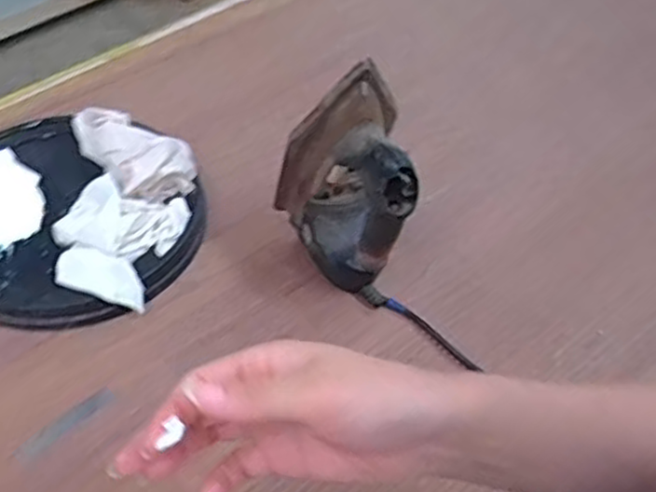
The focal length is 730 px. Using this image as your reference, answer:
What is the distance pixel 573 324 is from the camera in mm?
807

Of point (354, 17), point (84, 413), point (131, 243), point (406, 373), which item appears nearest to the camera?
point (406, 373)

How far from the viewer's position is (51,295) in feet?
2.43

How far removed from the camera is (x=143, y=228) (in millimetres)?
795

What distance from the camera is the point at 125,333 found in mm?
758

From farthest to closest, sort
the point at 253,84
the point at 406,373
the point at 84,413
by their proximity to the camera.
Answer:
the point at 253,84
the point at 84,413
the point at 406,373

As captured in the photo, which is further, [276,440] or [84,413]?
[84,413]

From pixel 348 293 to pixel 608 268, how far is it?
0.28 metres

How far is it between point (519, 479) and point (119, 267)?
50.8 centimetres

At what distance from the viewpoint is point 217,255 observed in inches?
32.17

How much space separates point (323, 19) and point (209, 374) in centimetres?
110.7

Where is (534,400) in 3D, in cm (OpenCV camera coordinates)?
(9.9, 7.6, 36.4)

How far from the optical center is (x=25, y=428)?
0.69 m

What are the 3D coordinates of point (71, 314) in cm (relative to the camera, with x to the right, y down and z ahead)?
(-27.1, 7.2, 74.1)

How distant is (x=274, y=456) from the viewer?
1.188 feet

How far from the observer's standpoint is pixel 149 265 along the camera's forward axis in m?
0.79

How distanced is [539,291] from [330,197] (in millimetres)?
258

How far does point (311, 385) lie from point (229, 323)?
472 mm

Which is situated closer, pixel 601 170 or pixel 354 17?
pixel 601 170

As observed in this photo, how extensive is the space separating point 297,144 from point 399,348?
9.49 inches

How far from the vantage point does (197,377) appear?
1.101ft

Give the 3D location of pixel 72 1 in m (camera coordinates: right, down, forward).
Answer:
(-0.954, -0.904, 2.656)

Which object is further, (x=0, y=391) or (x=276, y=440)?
(x=0, y=391)
